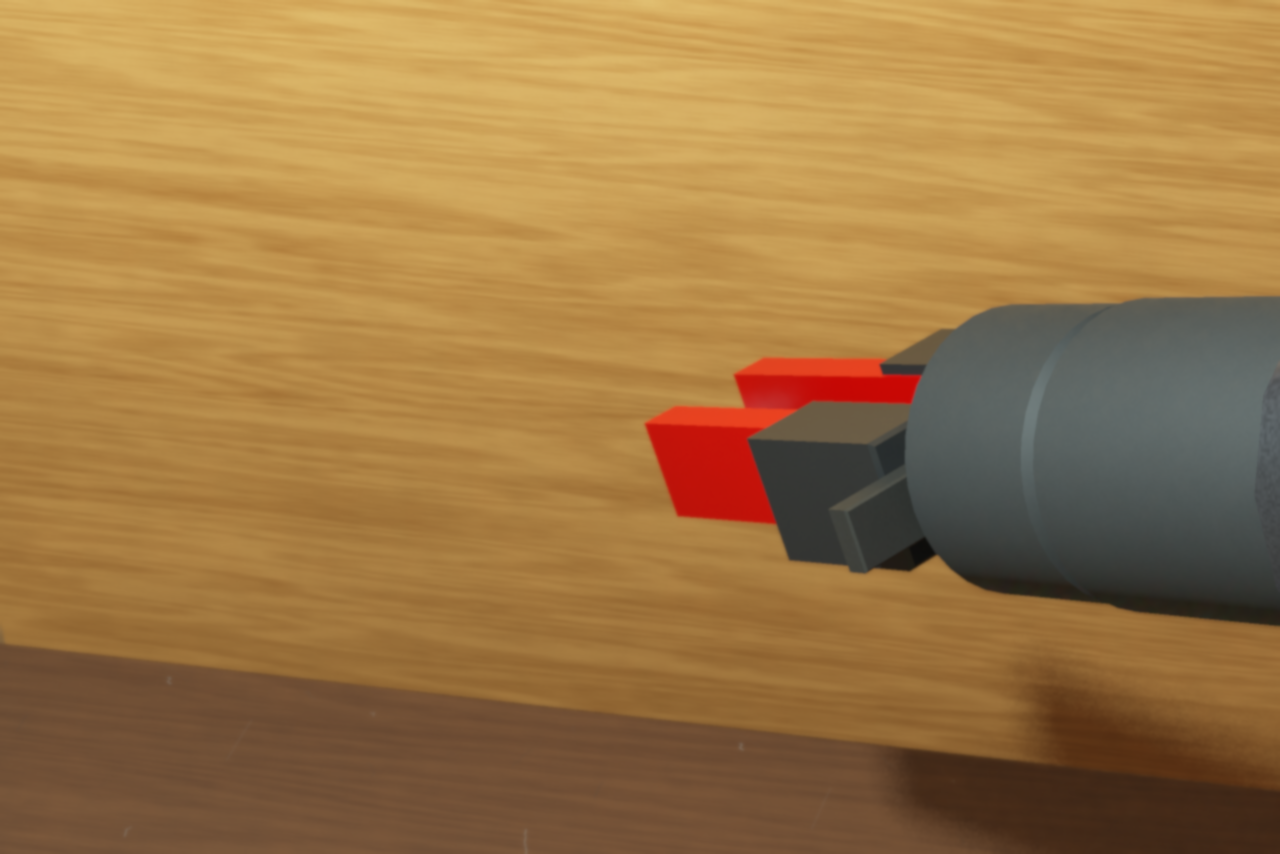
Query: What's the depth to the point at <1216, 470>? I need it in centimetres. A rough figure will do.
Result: I'd say 59 centimeters.
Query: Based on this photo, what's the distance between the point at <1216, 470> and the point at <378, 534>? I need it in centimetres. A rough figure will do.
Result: It comes to 48 centimeters.
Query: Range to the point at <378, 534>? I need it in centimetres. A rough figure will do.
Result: Approximately 104 centimeters.
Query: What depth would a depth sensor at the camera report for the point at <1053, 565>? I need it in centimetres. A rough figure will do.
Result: Around 64 centimeters.
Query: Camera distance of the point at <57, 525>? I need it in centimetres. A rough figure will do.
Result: The point at <57, 525> sits about 106 centimeters away.
